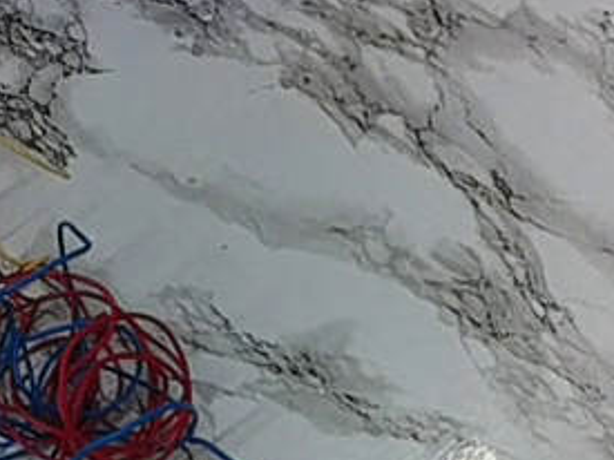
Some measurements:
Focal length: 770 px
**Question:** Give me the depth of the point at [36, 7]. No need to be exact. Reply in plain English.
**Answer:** The point at [36, 7] has a depth from the camera of 37 cm.

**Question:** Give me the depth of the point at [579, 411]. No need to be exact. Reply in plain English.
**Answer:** The point at [579, 411] has a depth from the camera of 25 cm.

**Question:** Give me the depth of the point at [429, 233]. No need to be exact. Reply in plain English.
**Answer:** The point at [429, 233] has a depth from the camera of 29 cm.

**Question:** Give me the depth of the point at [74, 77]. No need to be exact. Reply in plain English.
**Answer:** The point at [74, 77] has a depth from the camera of 34 cm.

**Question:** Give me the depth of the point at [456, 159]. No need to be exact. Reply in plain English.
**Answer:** The point at [456, 159] has a depth from the camera of 31 cm.

